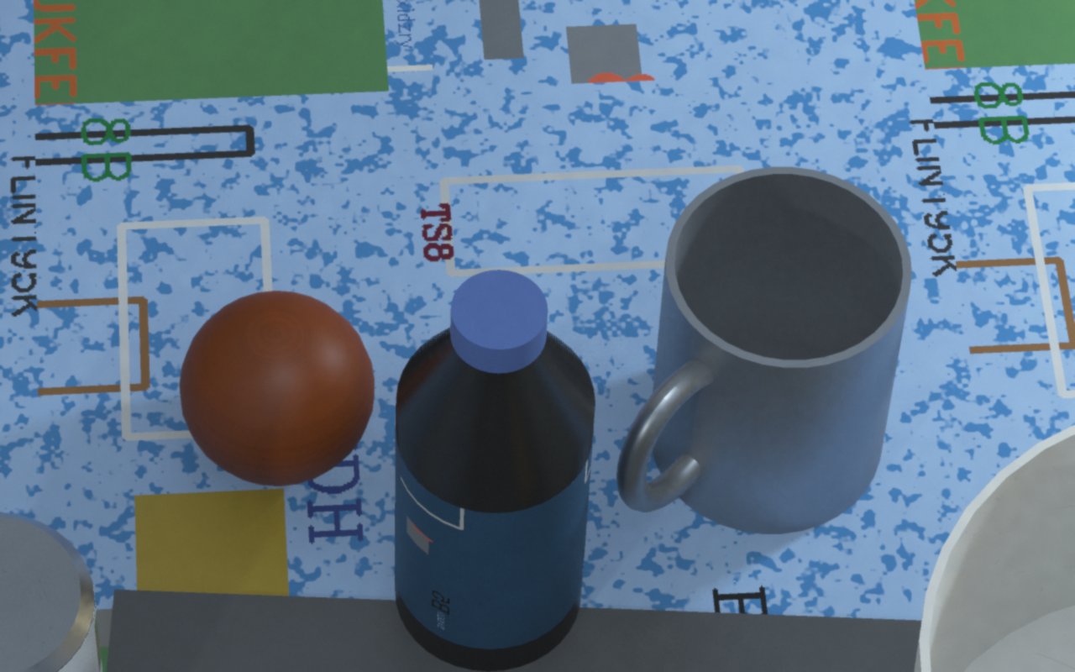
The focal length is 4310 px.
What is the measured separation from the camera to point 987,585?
4.644 ft

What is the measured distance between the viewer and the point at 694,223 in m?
1.44

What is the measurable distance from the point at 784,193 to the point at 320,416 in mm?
174

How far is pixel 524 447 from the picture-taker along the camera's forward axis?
135.1 cm

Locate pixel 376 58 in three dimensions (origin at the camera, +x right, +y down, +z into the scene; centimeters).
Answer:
(-6.0, -10.3, 159.9)

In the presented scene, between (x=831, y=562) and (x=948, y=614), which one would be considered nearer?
(x=948, y=614)

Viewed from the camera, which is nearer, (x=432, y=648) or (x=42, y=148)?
(x=432, y=648)

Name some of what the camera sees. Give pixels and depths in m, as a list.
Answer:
- bottle (492,480): 1.354 m
- mug (779,301): 1.507 m

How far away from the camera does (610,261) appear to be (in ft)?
5.08

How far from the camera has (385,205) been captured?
1.56 meters

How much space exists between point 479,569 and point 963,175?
0.932 ft

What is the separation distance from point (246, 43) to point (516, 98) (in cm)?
10.3

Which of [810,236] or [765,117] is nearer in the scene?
[810,236]

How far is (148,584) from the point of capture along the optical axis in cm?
146.7

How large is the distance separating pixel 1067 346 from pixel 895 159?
10.0 centimetres

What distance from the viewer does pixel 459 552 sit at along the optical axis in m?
1.39

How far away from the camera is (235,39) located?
1602 millimetres

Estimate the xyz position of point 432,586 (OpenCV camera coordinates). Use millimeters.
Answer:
(-34, 82, 1417)
